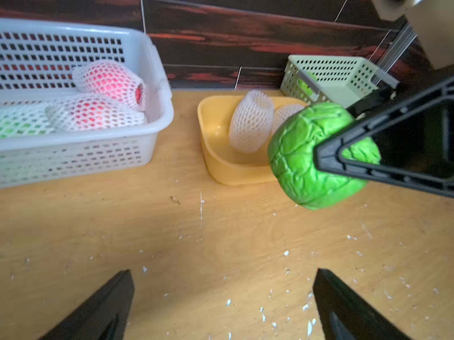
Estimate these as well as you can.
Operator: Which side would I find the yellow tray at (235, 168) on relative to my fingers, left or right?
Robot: right
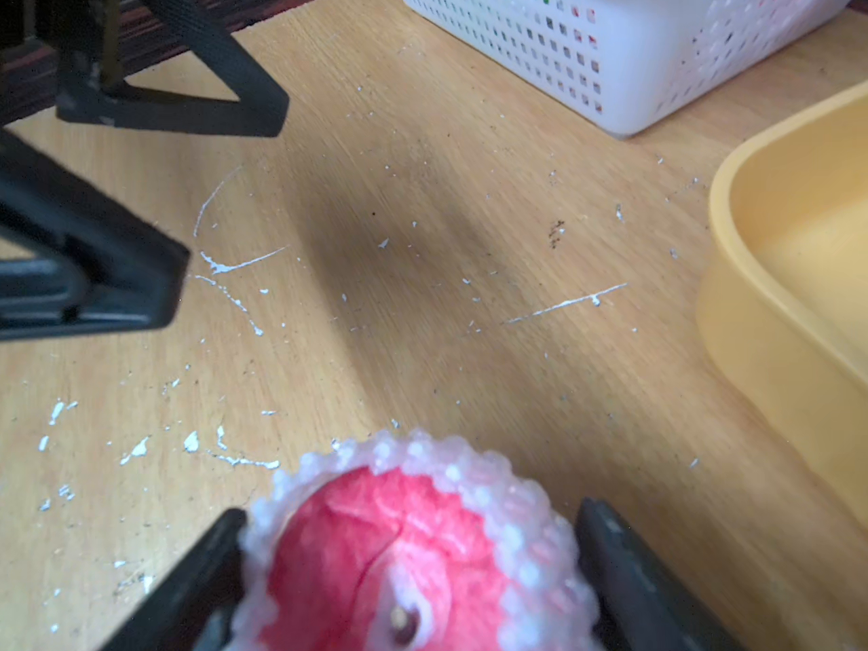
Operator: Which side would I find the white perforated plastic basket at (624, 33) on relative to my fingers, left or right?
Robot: right
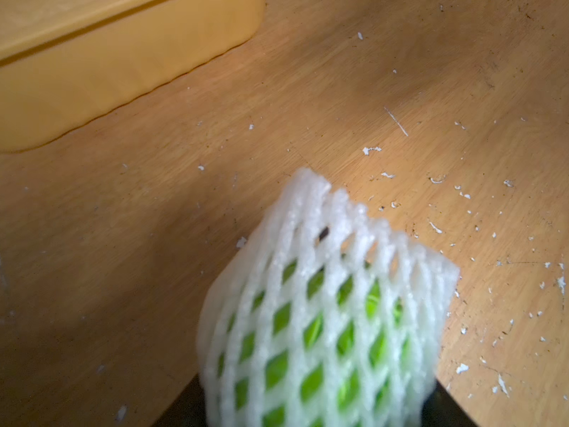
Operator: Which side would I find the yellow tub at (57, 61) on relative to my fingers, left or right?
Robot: left
